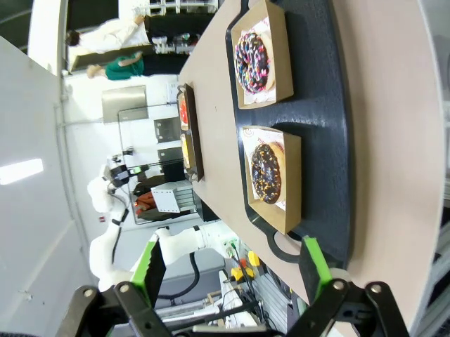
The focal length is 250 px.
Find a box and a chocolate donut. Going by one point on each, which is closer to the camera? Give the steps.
Box: pixel (290, 182), depth ≈ 33.2 cm
Chocolate donut: pixel (266, 173), depth ≈ 37.4 cm
Compare the depths: 33.2 < 37.4
Answer: box
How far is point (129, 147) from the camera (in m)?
4.05
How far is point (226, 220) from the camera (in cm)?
78.6
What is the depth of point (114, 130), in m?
3.94
